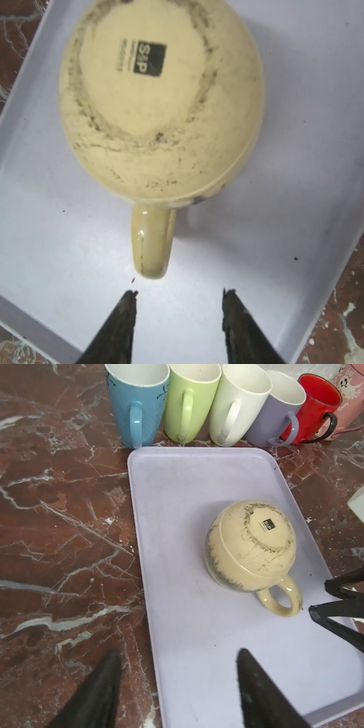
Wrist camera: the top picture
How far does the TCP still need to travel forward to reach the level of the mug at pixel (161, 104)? About 0.014 m.
